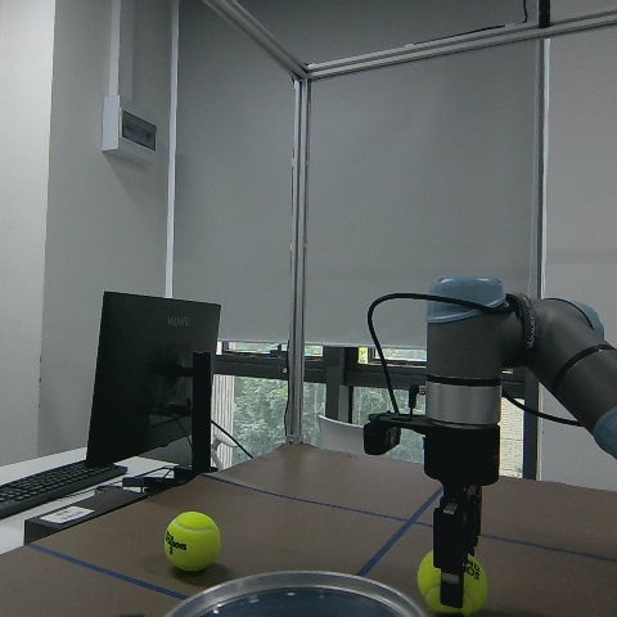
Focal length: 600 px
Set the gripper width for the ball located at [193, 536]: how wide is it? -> about 7 cm
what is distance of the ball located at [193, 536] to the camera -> about 71 cm
